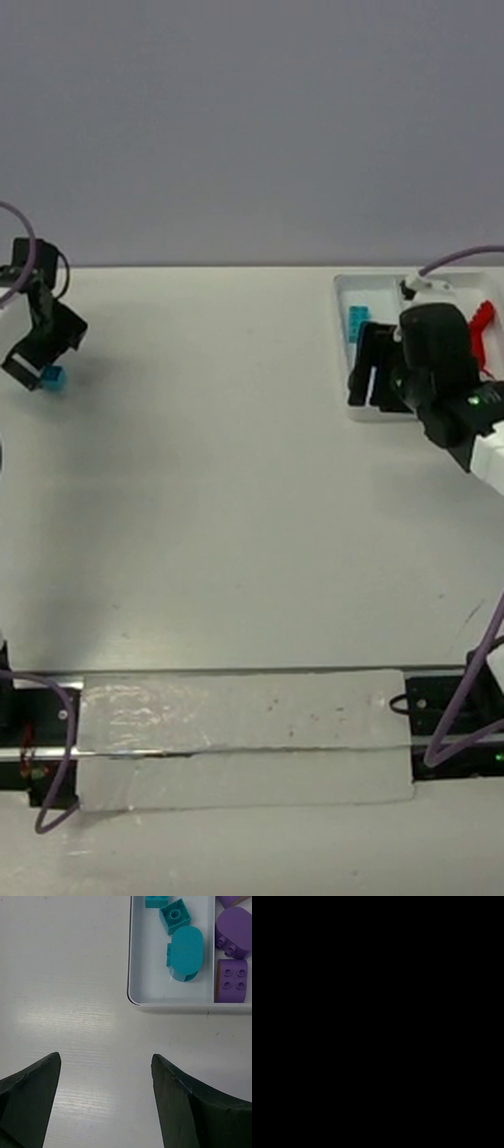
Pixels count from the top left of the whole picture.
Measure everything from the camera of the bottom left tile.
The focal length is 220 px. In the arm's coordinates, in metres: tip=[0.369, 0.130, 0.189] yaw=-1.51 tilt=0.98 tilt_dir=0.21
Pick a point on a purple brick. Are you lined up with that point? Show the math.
Purple brick: at (232, 981)
Spot straight below the gripper: (136, 1055)
Offset right in the picture ≈ 0.123 m
Offset up in the picture ≈ 0.092 m
Picture right, in the arm's axes = (cos(yaw), sin(yaw)) = (cos(-1.51), sin(-1.51)) = (0.061, -0.998)
Picture up, in the arm's axes = (-sin(yaw), cos(yaw)) = (0.998, 0.061)
Move = offset right * picture right + offset up * picture up = 0.123 * (0.061, -0.998) + 0.092 * (0.998, 0.061) = (0.099, -0.117) m
Goal = tip + move = (0.369, 0.130) + (0.099, -0.117) = (0.468, 0.013) m
Distance to move = sqrt(0.099^2 + (-0.117)^2) = 0.153 m
Lined up (within 0.02 m)? 0.153 >= 0.02, so no
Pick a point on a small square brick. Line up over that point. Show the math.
Small square brick: at (175, 915)
Spot straight below the gripper: (136, 1055)
Offset right in the picture ≈ 0.058 m
Offset up in the picture ≈ 0.188 m
Picture right, in the arm's axes = (cos(yaw), sin(yaw)) = (cos(-1.51), sin(-1.51)) = (0.061, -0.998)
Picture up, in the arm's axes = (-sin(yaw), cos(yaw)) = (0.998, 0.061)
Move = offset right * picture right + offset up * picture up = 0.058 * (0.061, -0.998) + 0.188 * (0.998, 0.061) = (0.191, -0.046) m
Goal = tip + move = (0.369, 0.130) + (0.191, -0.046) = (0.560, 0.084) m
Distance to move = sqrt(0.191^2 + (-0.046)^2) = 0.196 m
Lined up before the move (within 0.02 m)? 0.196 >= 0.02, so no
